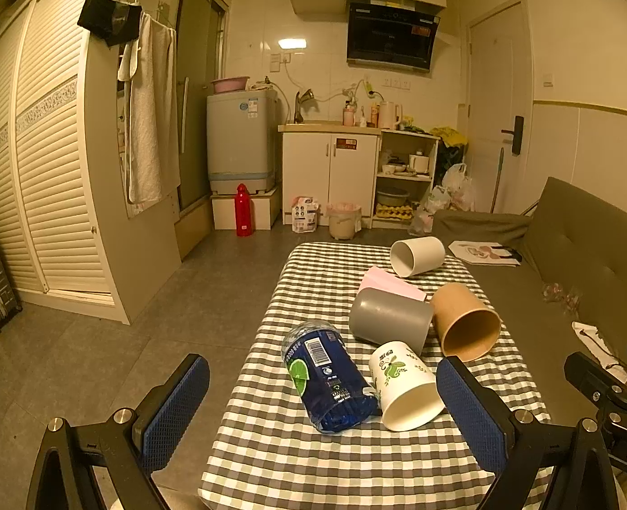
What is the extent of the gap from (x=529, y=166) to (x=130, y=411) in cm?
183.5

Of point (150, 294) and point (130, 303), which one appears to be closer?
point (130, 303)

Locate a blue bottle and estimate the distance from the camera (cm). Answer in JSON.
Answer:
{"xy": [325, 378], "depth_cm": 22.9}

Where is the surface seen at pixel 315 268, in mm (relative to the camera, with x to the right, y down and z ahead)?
(4, 26, 544)

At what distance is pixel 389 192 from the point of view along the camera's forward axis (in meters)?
2.168

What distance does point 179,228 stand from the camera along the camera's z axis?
5.334 feet

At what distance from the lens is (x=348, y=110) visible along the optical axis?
193.4 centimetres

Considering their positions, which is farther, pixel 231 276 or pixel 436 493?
pixel 231 276

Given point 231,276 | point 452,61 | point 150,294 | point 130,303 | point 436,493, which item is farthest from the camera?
point 452,61

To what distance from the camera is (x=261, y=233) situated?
2060 millimetres

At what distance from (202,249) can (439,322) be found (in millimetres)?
1765

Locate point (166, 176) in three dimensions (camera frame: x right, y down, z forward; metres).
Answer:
(-0.790, -0.433, 1.308)

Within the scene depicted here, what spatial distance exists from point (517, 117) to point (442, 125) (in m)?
0.959

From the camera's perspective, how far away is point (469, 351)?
0.325 m

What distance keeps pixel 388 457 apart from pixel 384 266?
400 mm

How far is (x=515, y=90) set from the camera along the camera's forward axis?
1204 millimetres

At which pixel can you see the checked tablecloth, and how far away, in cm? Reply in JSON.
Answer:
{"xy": [332, 474], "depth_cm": 19.1}

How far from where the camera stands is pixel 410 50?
69.96 inches

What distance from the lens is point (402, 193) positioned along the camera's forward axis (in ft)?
7.135
